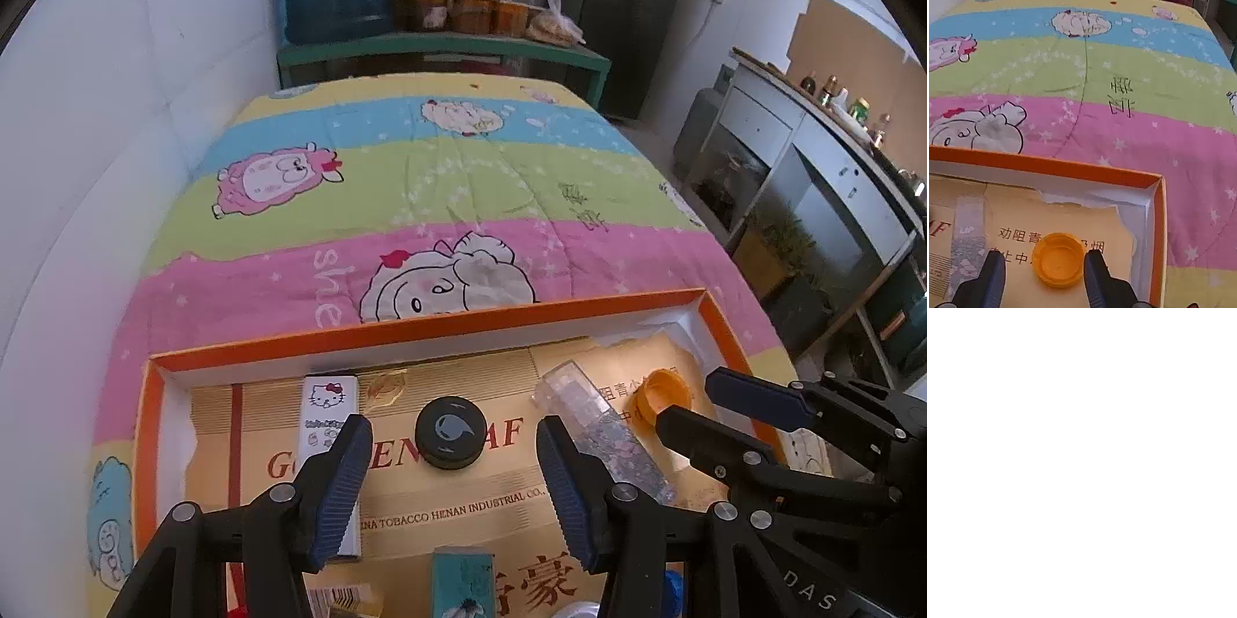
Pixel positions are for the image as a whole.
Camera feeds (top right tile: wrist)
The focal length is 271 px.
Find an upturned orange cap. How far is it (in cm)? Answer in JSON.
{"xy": [1058, 259], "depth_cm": 15.0}
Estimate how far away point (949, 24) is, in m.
0.386
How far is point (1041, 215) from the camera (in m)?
0.169
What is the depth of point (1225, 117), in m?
0.215
